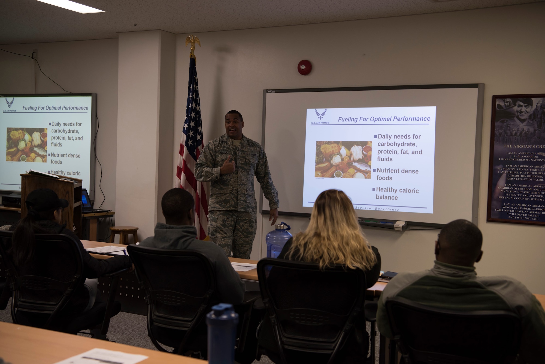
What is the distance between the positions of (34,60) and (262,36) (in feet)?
11.1

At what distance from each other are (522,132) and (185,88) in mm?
3601

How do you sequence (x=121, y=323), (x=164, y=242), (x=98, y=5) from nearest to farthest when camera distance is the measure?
(x=164, y=242)
(x=121, y=323)
(x=98, y=5)

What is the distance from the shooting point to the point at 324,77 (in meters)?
4.42

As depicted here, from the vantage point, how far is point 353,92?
169 inches

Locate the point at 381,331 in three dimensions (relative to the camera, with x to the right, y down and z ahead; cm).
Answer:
(41, 56, 158)

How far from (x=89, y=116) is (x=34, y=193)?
3639mm

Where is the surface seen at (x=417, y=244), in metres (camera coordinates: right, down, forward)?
(1.41, 0.61, 4.09)

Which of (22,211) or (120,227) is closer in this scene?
(22,211)

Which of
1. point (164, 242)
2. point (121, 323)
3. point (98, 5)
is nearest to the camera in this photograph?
point (164, 242)

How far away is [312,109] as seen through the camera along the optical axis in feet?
14.5

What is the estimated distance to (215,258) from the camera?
183 centimetres

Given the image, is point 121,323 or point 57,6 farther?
point 57,6

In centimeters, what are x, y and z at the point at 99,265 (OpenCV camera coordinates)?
(-87, 42, 211)

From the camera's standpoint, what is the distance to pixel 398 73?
414 centimetres

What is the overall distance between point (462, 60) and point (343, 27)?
47.8 inches

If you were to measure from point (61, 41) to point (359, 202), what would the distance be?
14.8ft

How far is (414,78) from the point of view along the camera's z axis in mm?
4090

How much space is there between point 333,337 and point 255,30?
3797mm

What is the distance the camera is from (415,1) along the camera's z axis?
12.2ft

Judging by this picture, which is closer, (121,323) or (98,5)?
(121,323)

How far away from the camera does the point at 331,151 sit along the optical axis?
14.4 ft

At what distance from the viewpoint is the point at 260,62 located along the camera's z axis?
184 inches
